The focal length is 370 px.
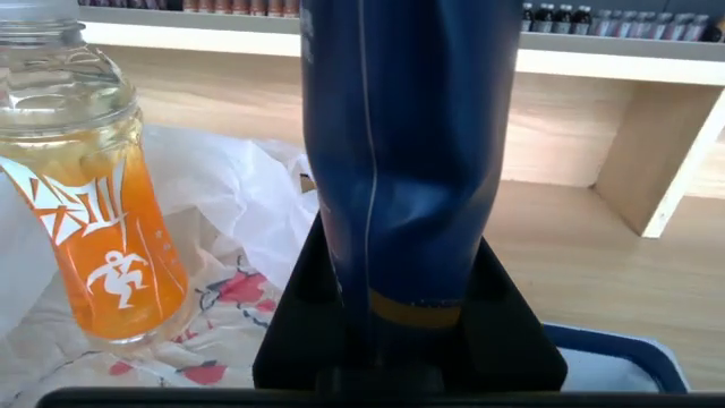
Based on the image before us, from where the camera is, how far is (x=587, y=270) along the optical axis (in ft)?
1.143

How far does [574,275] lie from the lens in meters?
0.340

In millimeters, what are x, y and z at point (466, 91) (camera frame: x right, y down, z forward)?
(13, -15, 47)

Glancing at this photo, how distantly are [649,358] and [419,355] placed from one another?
19.1 cm

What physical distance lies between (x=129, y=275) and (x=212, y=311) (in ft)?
0.243

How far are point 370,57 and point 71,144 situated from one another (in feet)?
0.658

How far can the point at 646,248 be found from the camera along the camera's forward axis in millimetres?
377

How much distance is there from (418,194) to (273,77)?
16.93 inches

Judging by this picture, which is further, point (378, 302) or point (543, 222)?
point (543, 222)

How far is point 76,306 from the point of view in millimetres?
238

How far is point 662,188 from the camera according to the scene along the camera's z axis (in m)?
0.371

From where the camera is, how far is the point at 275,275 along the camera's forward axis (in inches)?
12.36

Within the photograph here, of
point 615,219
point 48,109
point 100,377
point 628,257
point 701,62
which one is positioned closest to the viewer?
point 48,109

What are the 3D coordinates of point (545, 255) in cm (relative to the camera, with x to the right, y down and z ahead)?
(18.0, 4.9, 36.3)

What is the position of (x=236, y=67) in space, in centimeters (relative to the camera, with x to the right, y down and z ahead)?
(-14.8, -16.4, 43.8)

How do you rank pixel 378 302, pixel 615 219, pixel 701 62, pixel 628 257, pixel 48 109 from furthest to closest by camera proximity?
1. pixel 615 219
2. pixel 628 257
3. pixel 701 62
4. pixel 48 109
5. pixel 378 302

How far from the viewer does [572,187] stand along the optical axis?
477 mm

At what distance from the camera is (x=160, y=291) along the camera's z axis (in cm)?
25.4

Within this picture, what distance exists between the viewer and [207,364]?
0.831 ft

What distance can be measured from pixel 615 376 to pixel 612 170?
333 mm

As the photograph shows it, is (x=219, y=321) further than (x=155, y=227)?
Yes

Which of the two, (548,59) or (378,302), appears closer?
(378,302)

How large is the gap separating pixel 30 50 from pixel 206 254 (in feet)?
0.637
